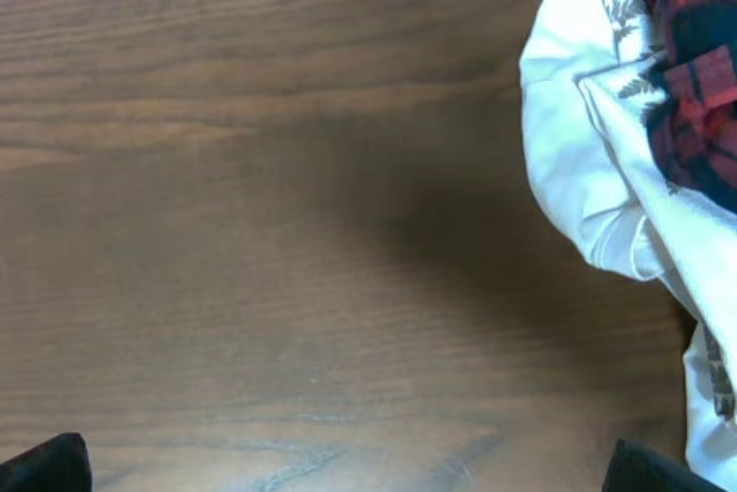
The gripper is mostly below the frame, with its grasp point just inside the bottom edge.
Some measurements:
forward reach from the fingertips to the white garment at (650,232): 16.5 cm
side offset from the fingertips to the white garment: right by 14.3 cm
